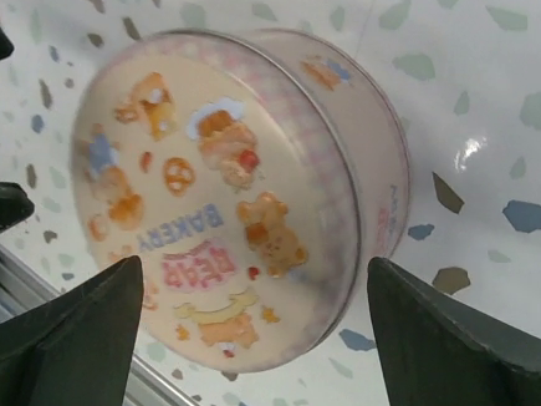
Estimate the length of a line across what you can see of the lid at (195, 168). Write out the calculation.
Actual size ≈ 12.3 cm
Edge pixels: (116, 60), (319, 339)
Size in the image = √((319 − 116)² + (339 − 60)²) = 345 px
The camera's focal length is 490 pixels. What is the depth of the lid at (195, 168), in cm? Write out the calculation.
Depth = focal length × actual size / size in the image = 490 × 12.3 / 345 = 17.5 cm
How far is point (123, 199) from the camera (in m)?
0.20
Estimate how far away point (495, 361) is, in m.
0.07
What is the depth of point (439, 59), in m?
0.18
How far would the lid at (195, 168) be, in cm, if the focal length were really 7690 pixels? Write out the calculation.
Depth = focal length × actual size / size in the image = 7690 × 12.3 / 345 = 274.2 cm
